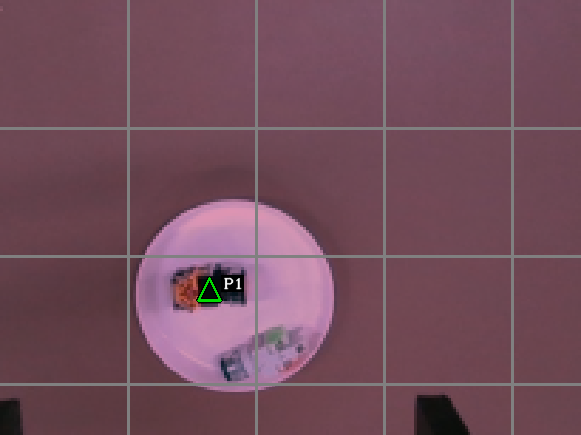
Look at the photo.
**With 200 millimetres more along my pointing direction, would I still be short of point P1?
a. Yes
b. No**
a

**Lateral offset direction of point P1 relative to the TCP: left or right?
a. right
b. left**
b

